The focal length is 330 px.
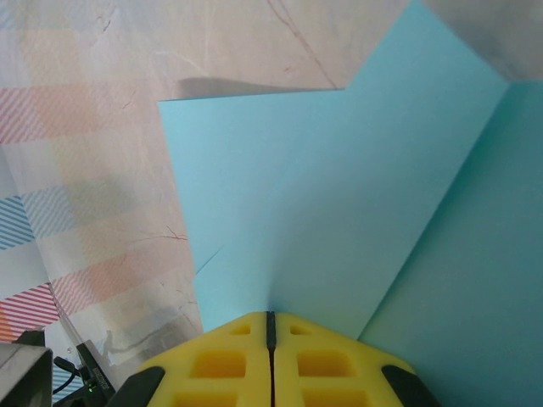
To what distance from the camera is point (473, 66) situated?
1.70 inches

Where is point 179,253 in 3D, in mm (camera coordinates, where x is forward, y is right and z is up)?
(130, -34, -19)

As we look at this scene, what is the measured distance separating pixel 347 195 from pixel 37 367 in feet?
0.451

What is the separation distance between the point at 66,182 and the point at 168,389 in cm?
23.4

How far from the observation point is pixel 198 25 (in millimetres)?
81

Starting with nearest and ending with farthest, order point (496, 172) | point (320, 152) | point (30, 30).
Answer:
point (496, 172), point (320, 152), point (30, 30)

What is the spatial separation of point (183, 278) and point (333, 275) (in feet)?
0.263

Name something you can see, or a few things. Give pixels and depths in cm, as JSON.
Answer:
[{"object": "paper", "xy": [339, 195], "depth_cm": 6.5}]

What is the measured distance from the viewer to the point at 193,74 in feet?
0.291

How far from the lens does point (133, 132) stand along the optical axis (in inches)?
5.07

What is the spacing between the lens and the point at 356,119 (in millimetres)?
57

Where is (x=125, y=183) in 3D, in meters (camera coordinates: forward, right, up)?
(0.152, -0.065, 0.010)

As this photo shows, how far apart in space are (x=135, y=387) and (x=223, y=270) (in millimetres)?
51

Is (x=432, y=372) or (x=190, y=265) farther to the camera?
(x=190, y=265)

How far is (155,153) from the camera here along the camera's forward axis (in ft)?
0.391

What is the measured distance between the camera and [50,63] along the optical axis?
0.183m

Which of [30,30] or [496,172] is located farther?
[30,30]

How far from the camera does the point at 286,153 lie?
0.072m
